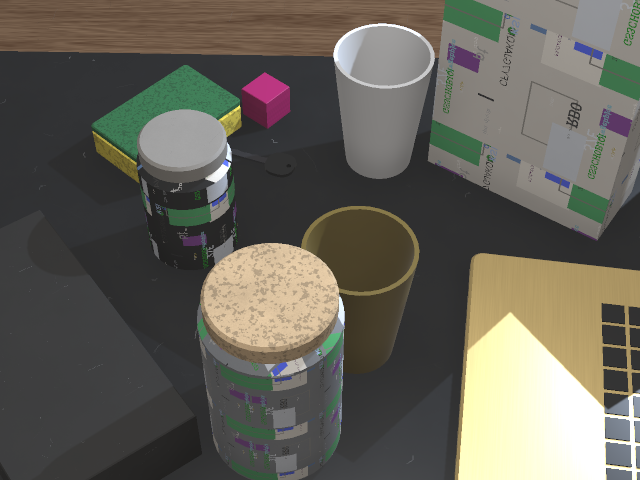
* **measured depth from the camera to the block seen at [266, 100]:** 35.1 inches
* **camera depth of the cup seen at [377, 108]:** 31.6 inches
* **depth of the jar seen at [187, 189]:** 29.1 inches
